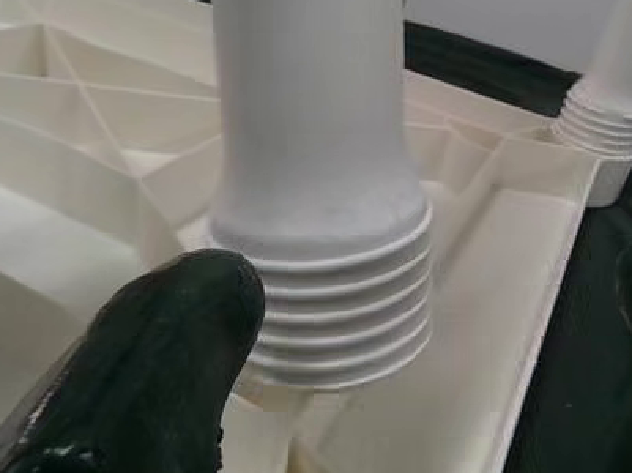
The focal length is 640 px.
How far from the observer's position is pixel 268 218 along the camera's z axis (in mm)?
112

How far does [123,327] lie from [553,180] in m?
0.27

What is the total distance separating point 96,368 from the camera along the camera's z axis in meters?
0.07

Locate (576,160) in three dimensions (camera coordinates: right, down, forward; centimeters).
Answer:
(13.1, -3.9, 30.8)

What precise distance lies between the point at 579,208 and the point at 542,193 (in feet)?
0.08

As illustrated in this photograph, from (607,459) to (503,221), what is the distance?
0.416 feet

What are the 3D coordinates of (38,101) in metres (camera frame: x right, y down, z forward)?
(-0.120, -0.059, 0.289)

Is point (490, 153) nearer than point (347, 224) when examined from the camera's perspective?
No

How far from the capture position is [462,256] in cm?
24.8

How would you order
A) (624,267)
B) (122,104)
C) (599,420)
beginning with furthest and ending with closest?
(122,104), (599,420), (624,267)

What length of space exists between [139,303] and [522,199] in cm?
25.2

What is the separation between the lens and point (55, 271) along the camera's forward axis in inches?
8.50

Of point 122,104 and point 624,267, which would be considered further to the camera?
point 122,104

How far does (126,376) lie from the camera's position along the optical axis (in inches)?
2.57

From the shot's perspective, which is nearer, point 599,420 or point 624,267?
point 624,267

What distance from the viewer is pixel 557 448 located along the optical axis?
0.561 feet

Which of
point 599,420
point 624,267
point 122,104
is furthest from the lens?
point 122,104

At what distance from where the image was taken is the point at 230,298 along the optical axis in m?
0.09

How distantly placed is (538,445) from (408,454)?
0.04 metres

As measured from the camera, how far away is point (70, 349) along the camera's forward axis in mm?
80

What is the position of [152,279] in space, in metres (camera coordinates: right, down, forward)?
(-0.022, 0.006, 0.088)

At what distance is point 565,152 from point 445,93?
0.249 ft

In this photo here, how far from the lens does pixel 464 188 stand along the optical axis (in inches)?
11.73
